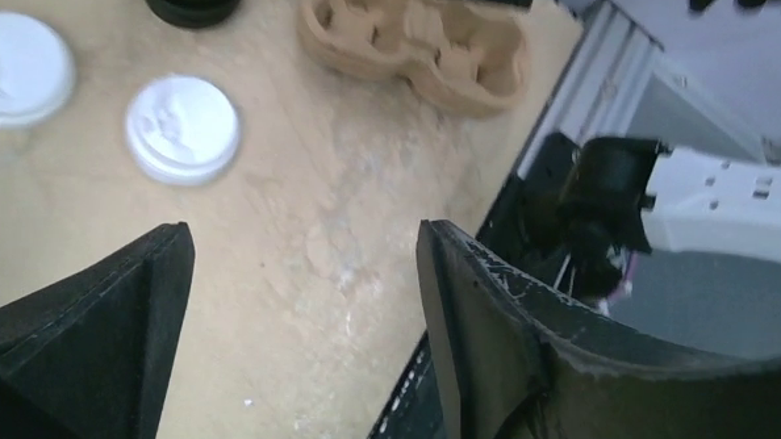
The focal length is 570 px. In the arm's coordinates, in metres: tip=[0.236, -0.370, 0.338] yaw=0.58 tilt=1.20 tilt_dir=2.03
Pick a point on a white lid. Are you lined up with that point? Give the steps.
White lid: at (4, 59)
Going straight down, the gripper lands at: (198, 306)
Error right in the picture ≈ -0.158 m
Error up in the picture ≈ 0.169 m
Picture right, in the arm's axes = (cos(yaw), sin(yaw)) = (cos(0.58), sin(0.58)) = (0.836, 0.548)
Picture up, in the arm's axes = (-sin(yaw), cos(yaw)) = (-0.548, 0.836)
Move = error right × picture right + error up × picture up = -0.158 × (0.836, 0.548) + 0.169 × (-0.548, 0.836) = (-0.225, 0.055) m
Goal = tip + move = (0.236, -0.370) + (-0.225, 0.055) = (0.011, -0.315) m
Distance to move = √((-0.225)² + 0.055²) = 0.232 m
Lined up (within 0.02 m)? 0.232 ≥ 0.02, so no
